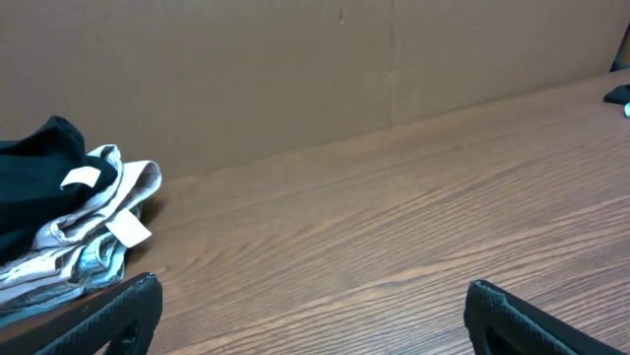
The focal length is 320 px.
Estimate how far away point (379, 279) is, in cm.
32.3
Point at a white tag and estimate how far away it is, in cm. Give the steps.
Location: (125, 227)
Endpoints: (115, 215), (140, 242)
Size in pixels = √((140 - 115)² + (242 - 215)²) = 37 px
Actual size ≈ 4.5 cm
Depth = focal length · actual size / size in pixels = 320 · 4.5 / 37 = 38.9 cm
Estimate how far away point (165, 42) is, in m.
0.486
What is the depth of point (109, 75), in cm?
48.4
